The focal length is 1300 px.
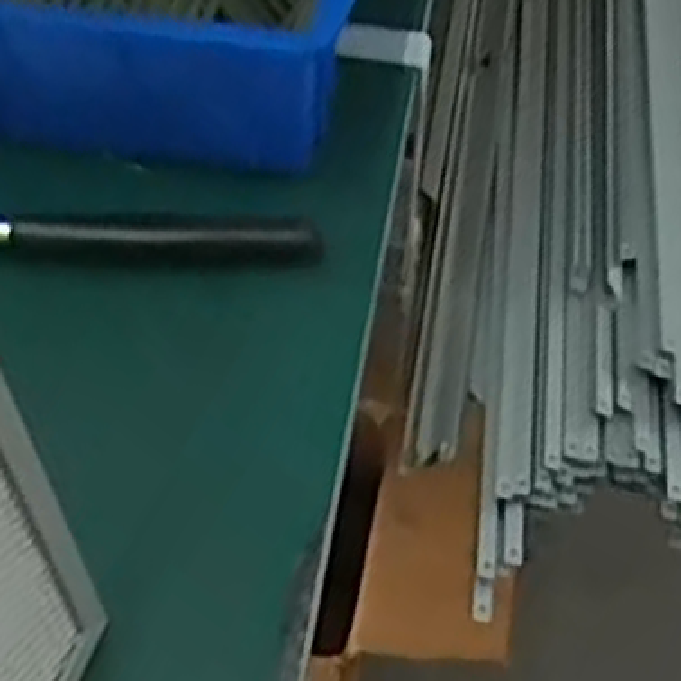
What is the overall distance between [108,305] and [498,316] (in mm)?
272

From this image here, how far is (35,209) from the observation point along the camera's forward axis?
23.12 inches

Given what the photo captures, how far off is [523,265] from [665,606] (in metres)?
0.47

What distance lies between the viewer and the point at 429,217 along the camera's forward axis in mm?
802

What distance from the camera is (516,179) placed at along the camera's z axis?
2.695 feet

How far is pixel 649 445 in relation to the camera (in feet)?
2.28

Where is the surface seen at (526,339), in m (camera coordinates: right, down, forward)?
(0.106, -0.001, 0.740)

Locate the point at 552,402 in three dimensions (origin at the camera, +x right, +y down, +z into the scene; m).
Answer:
(0.116, 0.034, 0.711)

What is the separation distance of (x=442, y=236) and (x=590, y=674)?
550 mm

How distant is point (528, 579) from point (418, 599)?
129 mm

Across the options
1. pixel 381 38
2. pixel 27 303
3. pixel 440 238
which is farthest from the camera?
pixel 440 238

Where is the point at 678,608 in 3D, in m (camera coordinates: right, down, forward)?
(0.286, 0.225, 1.109)

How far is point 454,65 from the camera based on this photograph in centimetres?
90.7

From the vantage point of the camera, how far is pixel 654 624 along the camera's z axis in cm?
112.7

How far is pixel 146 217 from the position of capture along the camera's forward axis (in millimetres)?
581

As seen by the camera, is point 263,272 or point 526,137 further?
point 526,137

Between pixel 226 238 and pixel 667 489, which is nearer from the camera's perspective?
pixel 226 238

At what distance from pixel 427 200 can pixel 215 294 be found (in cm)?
28.3

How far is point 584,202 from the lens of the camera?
30.84 inches

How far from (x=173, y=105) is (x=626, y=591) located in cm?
70.6

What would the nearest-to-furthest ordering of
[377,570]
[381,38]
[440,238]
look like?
1. [381,38]
2. [440,238]
3. [377,570]

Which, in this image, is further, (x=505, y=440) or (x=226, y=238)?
(x=505, y=440)

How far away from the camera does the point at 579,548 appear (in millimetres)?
1105
